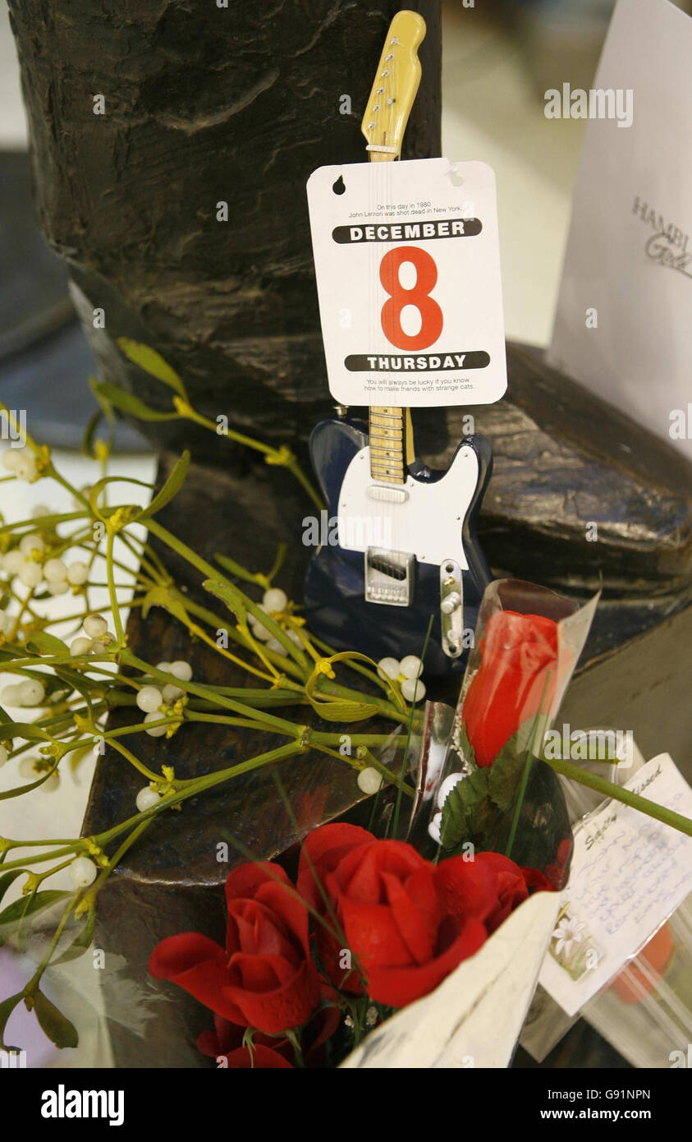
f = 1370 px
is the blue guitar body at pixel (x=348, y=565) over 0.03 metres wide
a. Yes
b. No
a
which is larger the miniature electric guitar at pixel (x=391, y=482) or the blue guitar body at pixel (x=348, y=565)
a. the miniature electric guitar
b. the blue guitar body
a
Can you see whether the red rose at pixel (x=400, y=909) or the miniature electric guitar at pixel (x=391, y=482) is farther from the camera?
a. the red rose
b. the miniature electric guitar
b
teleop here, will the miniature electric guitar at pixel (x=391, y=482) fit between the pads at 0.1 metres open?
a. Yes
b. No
a
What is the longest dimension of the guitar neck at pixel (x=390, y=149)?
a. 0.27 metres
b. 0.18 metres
b
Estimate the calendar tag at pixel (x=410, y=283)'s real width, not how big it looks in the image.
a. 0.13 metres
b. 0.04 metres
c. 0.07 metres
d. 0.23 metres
c
